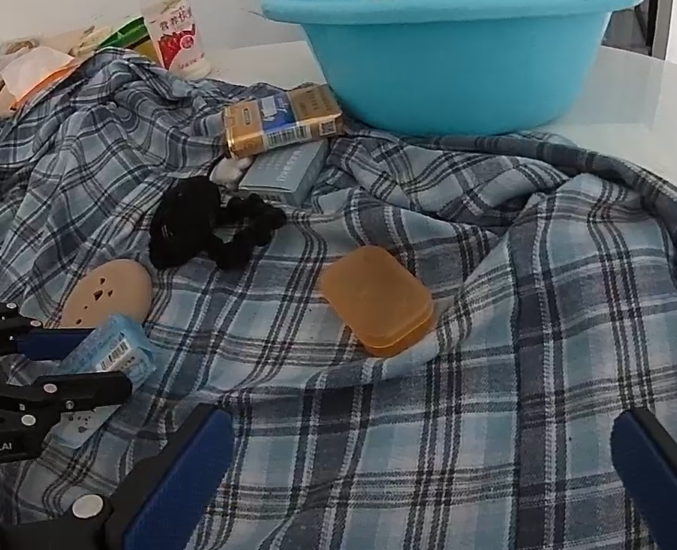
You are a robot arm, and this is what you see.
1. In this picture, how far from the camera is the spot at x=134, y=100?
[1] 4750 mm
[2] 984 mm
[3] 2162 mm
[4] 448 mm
4
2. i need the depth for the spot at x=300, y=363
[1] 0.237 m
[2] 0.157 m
1
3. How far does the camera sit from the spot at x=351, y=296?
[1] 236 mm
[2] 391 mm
1
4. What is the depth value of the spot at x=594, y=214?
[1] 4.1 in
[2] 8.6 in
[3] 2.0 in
2
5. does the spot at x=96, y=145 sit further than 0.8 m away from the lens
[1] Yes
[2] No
2
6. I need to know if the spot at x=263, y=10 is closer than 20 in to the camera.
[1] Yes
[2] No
1
